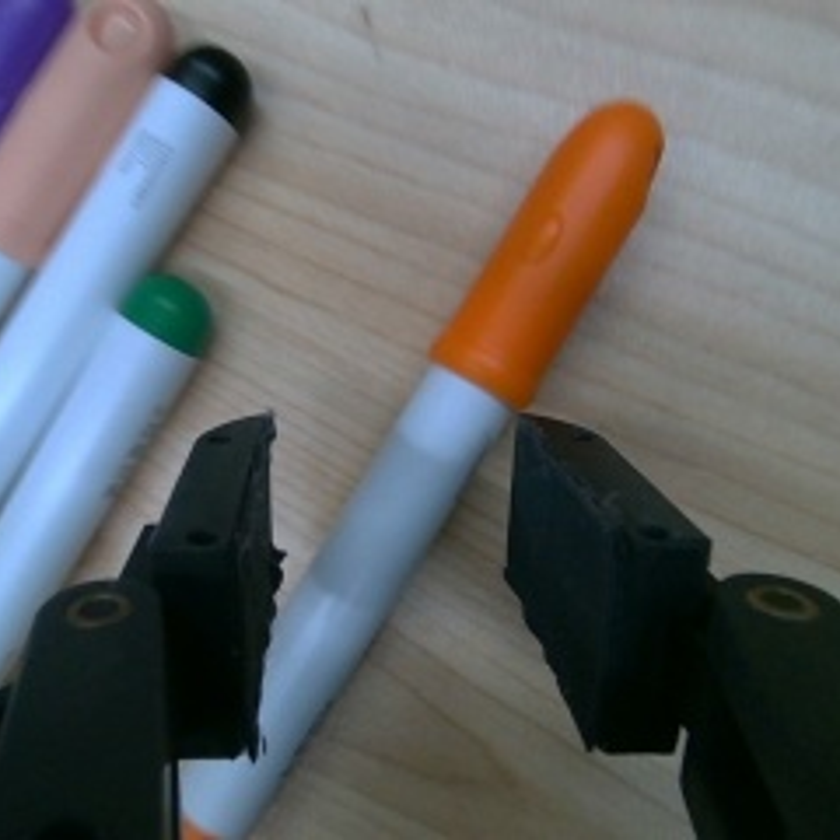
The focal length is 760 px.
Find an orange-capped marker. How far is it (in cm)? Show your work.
Position in the image: (502, 341)
Edges: (382, 450), (457, 496)
Size in the image = √((457 - 382)² + (496 - 450)²) = 88 px
Actual size ≈ 1.3 cm
Depth = focal length · actual size / size in the image = 760 · 1.3 / 88 = 11.2 cm
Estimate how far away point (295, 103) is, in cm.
13.0
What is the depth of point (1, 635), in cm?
12.5
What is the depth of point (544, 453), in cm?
8.5
